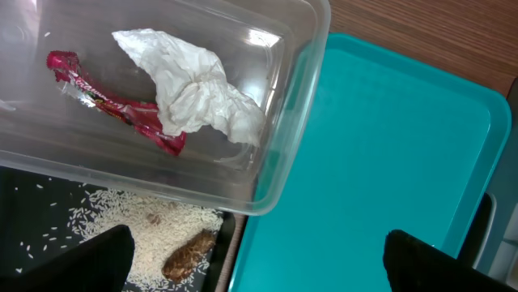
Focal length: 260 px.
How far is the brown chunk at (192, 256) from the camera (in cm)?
29.4
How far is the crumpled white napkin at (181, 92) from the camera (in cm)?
26.7
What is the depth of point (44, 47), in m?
0.27
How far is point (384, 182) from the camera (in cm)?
34.8
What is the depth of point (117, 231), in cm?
8.6
